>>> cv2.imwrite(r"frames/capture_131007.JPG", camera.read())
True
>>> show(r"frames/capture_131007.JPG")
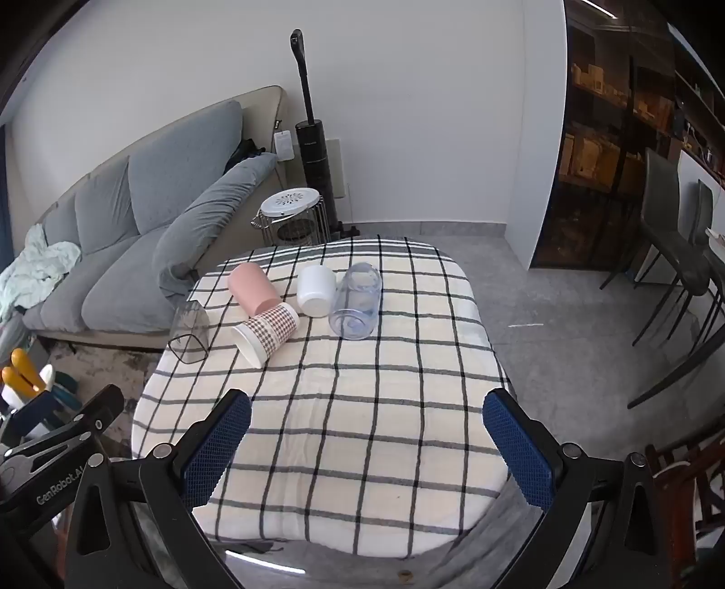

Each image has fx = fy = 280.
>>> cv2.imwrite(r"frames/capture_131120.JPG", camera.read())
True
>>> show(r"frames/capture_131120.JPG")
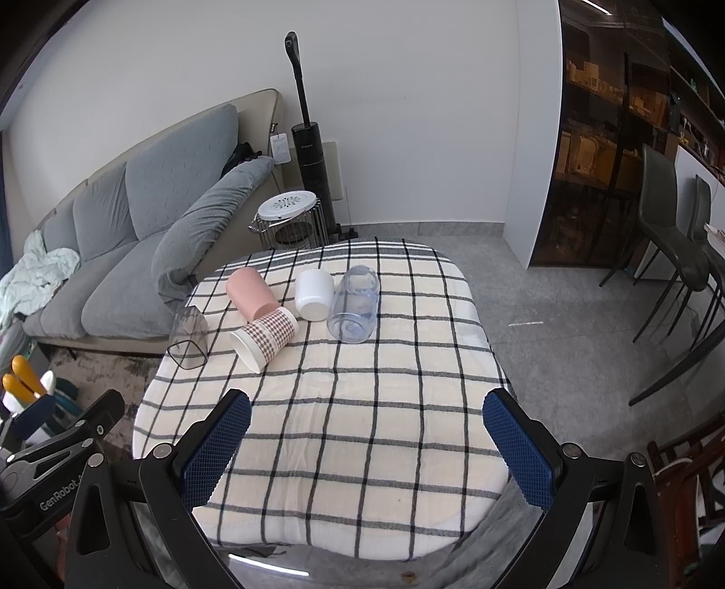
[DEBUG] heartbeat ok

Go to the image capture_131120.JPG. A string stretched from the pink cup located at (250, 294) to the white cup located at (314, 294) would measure 0.11 m.
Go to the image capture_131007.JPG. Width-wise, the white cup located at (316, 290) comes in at 0.06 m.
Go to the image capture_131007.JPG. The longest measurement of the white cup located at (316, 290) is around 0.09 m.
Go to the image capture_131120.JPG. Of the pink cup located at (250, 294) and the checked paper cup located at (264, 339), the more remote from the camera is the pink cup.
